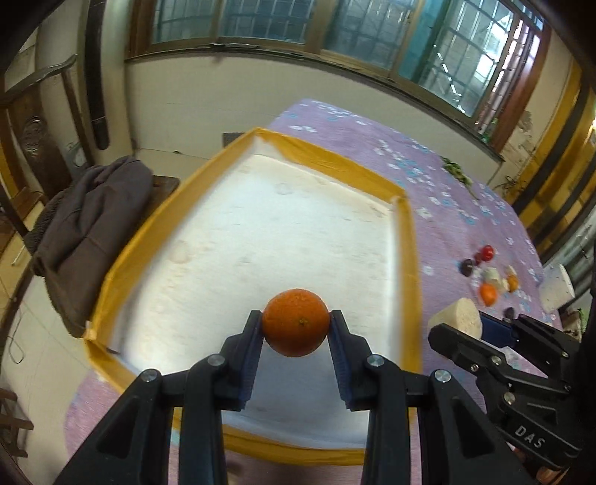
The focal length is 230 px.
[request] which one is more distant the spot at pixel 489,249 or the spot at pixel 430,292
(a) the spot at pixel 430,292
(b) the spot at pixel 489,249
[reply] (b)
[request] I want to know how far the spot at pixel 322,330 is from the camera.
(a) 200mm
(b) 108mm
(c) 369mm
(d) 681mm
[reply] (b)
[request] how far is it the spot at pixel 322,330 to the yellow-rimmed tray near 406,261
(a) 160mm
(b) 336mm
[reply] (a)
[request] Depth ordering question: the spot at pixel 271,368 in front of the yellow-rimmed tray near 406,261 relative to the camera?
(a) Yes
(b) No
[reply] (a)
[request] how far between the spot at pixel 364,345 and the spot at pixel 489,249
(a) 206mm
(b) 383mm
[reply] (b)
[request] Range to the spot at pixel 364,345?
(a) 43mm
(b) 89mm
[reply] (b)
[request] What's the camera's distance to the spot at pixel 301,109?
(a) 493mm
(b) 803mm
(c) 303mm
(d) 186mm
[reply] (a)
